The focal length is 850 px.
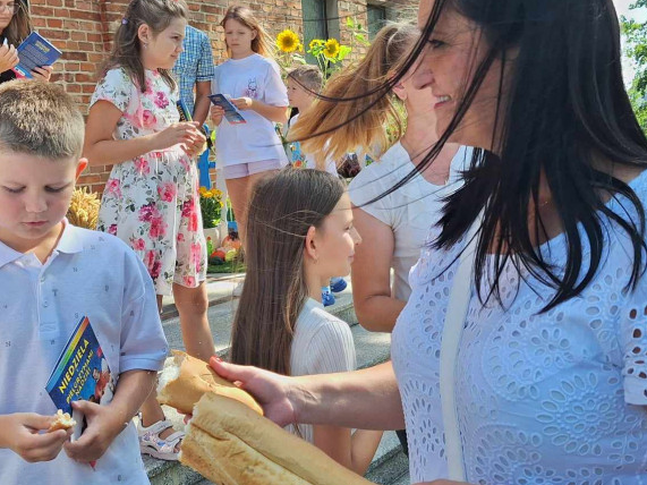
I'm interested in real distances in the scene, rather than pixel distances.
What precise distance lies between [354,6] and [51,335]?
9.29m

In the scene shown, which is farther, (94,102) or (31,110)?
(94,102)

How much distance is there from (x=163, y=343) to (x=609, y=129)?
58.7 inches

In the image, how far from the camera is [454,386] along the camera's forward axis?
128 centimetres

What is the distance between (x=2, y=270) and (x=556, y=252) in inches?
57.5

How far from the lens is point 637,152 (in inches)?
49.0

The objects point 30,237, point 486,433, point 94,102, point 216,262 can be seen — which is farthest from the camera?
point 216,262

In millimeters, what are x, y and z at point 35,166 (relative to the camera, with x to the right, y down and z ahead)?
(-725, -193, 2122)

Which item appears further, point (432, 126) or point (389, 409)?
point (432, 126)

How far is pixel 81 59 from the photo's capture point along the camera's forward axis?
22.9 feet

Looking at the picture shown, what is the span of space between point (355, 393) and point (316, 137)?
1.30 metres

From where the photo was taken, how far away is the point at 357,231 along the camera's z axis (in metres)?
2.95

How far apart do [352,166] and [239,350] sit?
396cm

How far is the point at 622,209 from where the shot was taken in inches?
46.4

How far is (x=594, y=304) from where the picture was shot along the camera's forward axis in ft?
3.77

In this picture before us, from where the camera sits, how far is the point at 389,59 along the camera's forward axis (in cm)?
294

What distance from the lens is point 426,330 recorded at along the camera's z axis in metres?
1.40

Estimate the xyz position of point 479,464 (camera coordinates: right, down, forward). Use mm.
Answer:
(229, 325, 1268)

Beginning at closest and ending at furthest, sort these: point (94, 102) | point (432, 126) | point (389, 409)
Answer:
point (389, 409)
point (432, 126)
point (94, 102)

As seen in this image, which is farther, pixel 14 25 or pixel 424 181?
pixel 14 25

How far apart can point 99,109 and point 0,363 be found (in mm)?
2051

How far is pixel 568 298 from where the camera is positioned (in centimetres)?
117

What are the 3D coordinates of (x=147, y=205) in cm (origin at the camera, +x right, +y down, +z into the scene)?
(-83, -18, 401)
